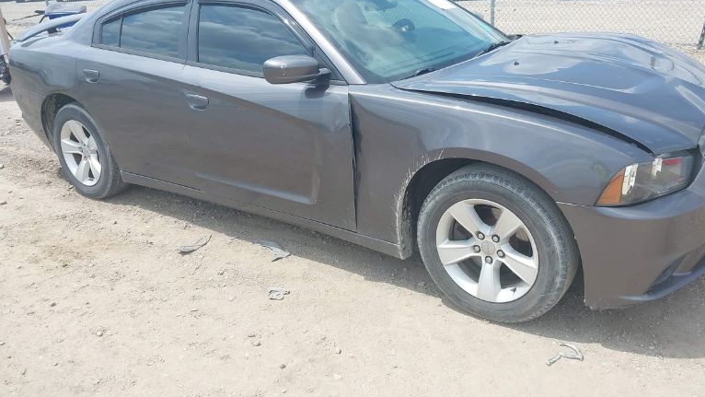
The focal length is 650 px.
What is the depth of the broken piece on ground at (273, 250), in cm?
403.9
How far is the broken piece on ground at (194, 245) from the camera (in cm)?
415.6
